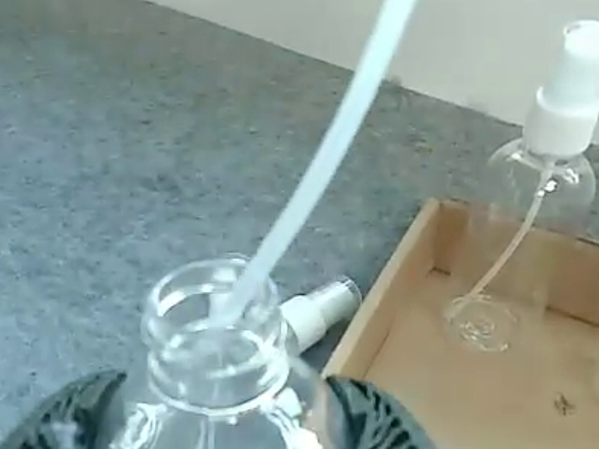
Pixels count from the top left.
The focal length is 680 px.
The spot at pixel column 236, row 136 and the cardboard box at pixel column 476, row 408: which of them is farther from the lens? the spot at pixel column 236, row 136
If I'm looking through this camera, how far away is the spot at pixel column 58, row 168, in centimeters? 39.9 cm
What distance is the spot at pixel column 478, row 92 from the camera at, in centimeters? 48.2 cm
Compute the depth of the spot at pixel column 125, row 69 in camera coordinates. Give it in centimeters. 50.5 cm
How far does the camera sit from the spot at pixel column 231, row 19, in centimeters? 57.1 cm
